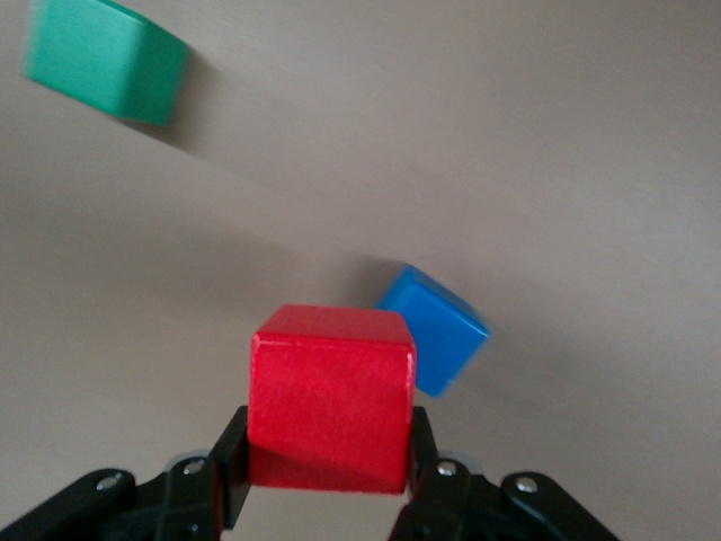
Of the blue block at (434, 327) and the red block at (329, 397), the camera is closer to the red block.
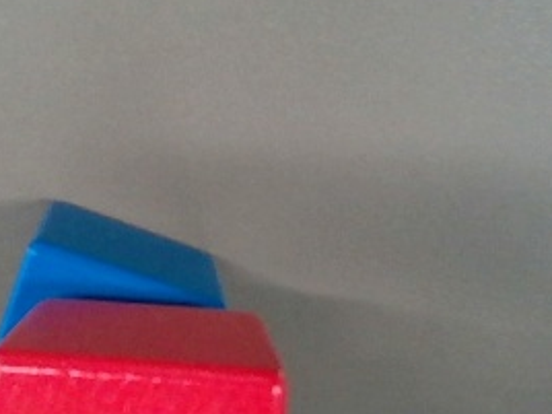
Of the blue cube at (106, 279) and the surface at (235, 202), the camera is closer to the blue cube at (106, 279).
